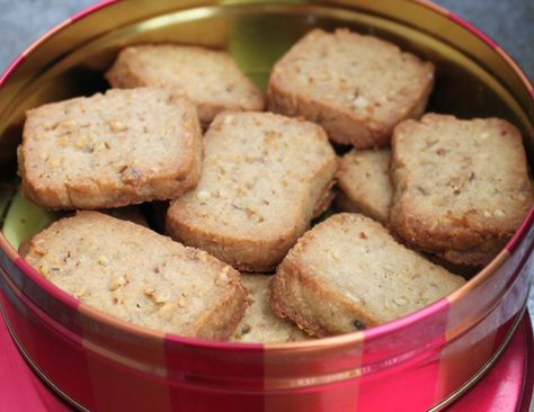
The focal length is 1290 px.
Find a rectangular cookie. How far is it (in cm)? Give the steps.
Pixel: (140, 275)
Endpoints: (32, 239), (243, 313)
Size in pixels = √((243 - 32)² + (313 - 239)²) = 224 px
Real size ≈ 6.2 cm
Distance from the camera = focal length · real size / size in pixels = 1290 · 6.2 / 224 = 35.7 cm
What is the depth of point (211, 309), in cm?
34.6
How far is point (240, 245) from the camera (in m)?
0.369
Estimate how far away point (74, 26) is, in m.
0.414
